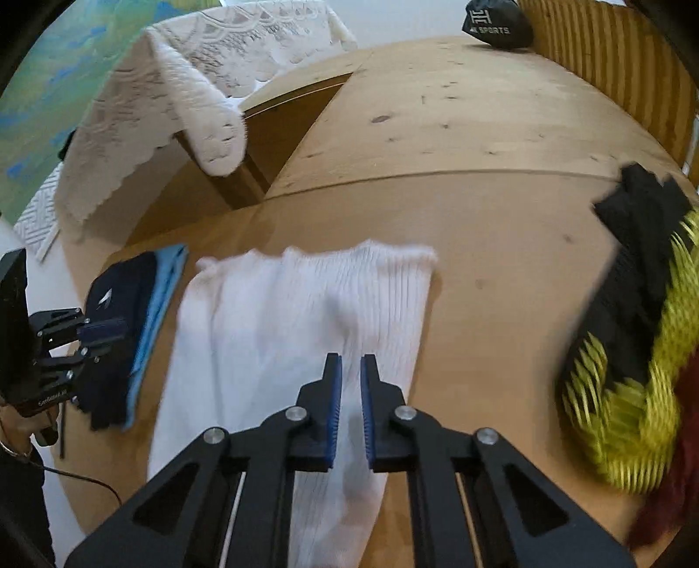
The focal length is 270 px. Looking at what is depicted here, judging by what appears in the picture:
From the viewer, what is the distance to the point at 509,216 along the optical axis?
19.4 cm

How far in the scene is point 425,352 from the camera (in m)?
0.161

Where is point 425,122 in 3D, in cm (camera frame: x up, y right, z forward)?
(24.5, 11.0, 32.3)

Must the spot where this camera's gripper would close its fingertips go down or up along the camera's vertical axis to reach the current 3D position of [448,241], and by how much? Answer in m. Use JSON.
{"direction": "up", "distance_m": 0.077}

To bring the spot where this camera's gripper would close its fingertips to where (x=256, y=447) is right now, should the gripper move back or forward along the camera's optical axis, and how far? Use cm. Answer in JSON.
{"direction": "back", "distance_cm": 6.9}

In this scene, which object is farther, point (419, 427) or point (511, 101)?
point (511, 101)

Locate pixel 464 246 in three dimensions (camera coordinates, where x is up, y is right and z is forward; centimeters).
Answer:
(3.6, 8.9, 19.4)

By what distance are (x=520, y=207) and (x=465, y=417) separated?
7.12 inches

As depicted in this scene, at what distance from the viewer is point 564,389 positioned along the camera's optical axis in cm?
11.0

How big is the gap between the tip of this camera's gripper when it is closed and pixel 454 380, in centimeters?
6.5

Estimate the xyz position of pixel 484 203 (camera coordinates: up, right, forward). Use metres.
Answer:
(0.079, 0.121, 0.210)

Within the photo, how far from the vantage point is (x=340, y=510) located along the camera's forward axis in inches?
4.47

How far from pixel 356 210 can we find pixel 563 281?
196 millimetres

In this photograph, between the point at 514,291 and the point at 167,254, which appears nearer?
the point at 514,291

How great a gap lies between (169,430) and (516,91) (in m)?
0.702

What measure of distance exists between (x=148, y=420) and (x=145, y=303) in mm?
150

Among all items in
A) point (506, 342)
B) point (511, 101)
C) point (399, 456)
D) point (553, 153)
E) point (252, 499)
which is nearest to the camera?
point (252, 499)

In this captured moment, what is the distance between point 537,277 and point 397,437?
159 mm

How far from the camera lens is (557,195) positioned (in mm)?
187

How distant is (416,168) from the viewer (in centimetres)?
26.7

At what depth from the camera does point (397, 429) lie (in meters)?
0.072

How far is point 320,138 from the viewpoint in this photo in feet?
1.289

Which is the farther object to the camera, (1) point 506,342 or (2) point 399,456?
(1) point 506,342

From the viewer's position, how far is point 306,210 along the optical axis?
28.5 centimetres

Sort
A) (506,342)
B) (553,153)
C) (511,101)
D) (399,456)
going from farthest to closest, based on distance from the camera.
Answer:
(511,101) → (553,153) → (506,342) → (399,456)

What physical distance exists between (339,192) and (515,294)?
0.687ft

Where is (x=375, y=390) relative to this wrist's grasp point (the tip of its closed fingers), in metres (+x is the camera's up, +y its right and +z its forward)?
(0.002, 0.008, -0.038)
